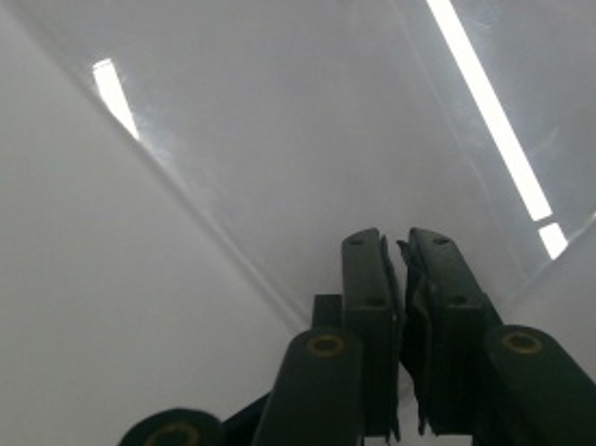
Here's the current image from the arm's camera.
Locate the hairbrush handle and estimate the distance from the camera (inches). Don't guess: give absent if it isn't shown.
absent
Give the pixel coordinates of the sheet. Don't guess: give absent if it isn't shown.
<328, 120>
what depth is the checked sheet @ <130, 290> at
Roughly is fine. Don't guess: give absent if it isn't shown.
absent
